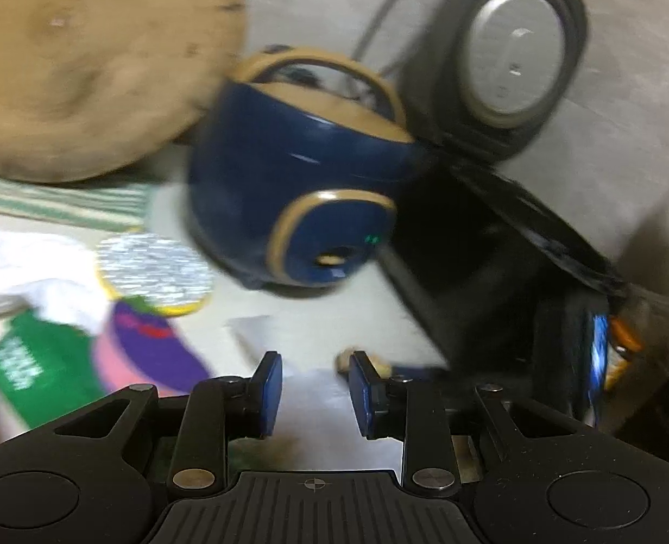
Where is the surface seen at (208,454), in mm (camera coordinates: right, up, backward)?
(-23, -34, -68)

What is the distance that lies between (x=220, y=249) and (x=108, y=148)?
16.9cm

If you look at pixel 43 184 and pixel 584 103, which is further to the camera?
pixel 584 103

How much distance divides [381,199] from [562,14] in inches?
16.98

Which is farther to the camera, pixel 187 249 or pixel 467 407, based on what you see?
pixel 187 249

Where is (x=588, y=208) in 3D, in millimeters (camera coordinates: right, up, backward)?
(416, 100, -563)

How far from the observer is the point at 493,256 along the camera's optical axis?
1.225ft

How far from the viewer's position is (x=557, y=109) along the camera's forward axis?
1.952ft

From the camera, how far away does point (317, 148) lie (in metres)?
0.299

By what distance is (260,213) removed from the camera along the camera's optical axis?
32.2cm

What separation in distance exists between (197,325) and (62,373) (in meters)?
0.134

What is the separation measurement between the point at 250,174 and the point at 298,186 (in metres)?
0.042

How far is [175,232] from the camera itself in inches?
16.30

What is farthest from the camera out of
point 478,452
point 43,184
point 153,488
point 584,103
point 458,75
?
point 584,103

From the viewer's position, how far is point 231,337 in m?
0.332

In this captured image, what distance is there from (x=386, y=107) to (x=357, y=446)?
326 mm

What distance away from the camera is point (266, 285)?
41.1 centimetres

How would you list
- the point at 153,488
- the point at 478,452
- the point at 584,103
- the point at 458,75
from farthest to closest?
the point at 584,103 → the point at 458,75 → the point at 478,452 → the point at 153,488

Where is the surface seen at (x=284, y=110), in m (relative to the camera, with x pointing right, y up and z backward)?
(-0.037, 0.122, -0.289)

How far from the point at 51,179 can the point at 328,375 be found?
35.1cm

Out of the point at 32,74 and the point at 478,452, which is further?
the point at 32,74

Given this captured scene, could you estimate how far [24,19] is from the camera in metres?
0.266

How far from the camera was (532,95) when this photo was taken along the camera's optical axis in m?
0.519
